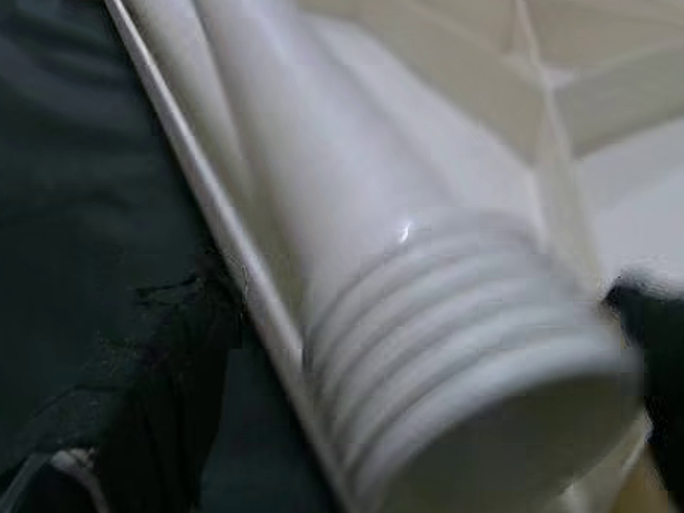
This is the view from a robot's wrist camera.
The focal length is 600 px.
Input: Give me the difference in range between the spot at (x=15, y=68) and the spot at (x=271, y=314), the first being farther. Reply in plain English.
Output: Along the optical axis, the spot at (x=15, y=68) lies beyond the spot at (x=271, y=314) by 180mm.
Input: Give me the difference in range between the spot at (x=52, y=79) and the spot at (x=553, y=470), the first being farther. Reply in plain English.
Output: Along the optical axis, the spot at (x=52, y=79) lies beyond the spot at (x=553, y=470) by 214mm.
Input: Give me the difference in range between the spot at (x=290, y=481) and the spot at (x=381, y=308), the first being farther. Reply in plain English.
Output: Along the optical axis, the spot at (x=290, y=481) lies beyond the spot at (x=381, y=308) by 64mm.
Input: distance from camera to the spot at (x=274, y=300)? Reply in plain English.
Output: From where the picture was taken, the spot at (x=274, y=300) is about 127mm away.
